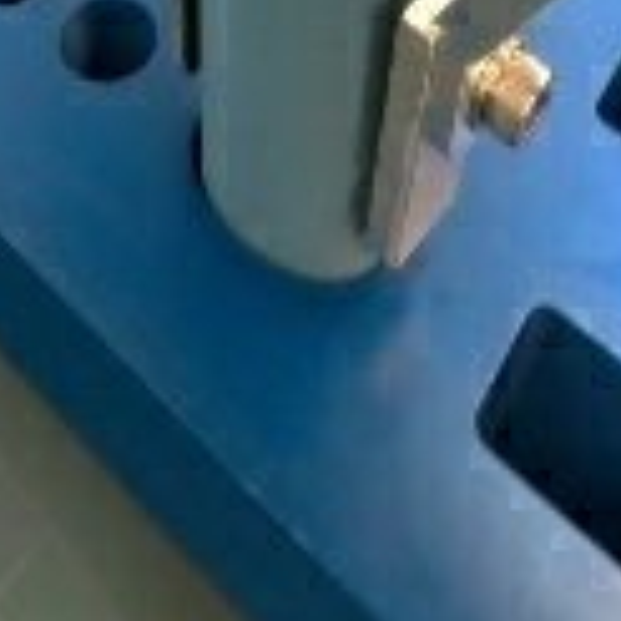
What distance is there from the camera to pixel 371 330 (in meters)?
0.15

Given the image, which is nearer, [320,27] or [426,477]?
[320,27]

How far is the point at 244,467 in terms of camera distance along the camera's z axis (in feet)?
0.44

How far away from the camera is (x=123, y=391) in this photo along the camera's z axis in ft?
0.49

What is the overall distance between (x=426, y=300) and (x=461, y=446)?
23mm

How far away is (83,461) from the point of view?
18.2 centimetres

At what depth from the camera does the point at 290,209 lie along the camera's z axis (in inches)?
5.32

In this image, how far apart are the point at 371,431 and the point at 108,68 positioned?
0.10 metres

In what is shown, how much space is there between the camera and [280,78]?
0.393 feet

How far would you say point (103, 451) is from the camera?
7.00 inches

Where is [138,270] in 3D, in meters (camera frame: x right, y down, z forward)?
(-0.033, -0.006, 0.149)

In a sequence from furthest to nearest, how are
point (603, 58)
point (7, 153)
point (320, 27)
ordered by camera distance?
1. point (603, 58)
2. point (7, 153)
3. point (320, 27)

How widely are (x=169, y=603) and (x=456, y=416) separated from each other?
0.234 feet

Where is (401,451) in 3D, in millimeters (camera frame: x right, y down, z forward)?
(15, 18, 139)

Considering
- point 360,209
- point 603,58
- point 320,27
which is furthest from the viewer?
point 603,58

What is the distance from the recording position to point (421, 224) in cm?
13.2

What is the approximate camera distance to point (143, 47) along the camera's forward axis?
189 mm

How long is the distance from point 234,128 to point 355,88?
0.02 m

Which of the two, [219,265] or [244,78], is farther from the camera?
[219,265]

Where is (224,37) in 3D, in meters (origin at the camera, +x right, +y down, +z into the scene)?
(-0.014, -0.033, 0.124)

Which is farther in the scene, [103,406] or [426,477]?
[103,406]

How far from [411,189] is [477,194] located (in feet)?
0.15

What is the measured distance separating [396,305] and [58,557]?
0.09 meters
